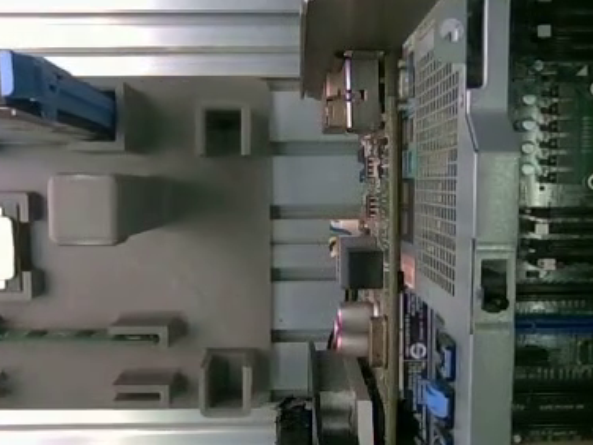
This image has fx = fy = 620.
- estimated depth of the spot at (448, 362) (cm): 25.1
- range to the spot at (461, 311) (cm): 24.2
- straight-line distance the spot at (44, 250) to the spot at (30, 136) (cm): 8.6
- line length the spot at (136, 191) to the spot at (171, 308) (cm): 12.2
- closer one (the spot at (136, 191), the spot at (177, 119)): spot at (136, 191)
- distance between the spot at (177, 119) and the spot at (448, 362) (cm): 22.5
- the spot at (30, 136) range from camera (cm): 33.2
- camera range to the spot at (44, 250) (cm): 38.9
